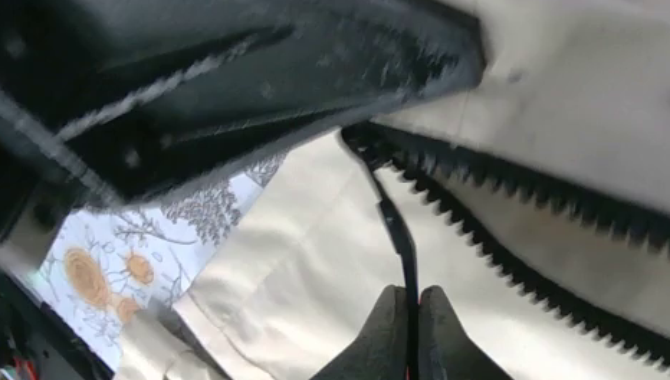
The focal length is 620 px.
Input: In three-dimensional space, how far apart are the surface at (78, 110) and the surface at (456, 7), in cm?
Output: approximately 7.3 cm
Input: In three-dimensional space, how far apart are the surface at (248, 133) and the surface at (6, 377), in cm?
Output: approximately 45.6 cm
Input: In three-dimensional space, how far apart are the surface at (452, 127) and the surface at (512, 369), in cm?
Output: approximately 11.8 cm
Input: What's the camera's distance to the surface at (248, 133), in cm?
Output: approximately 13.3 cm
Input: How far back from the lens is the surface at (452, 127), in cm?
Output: approximately 12.7 cm
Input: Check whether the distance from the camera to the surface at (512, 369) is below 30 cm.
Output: yes
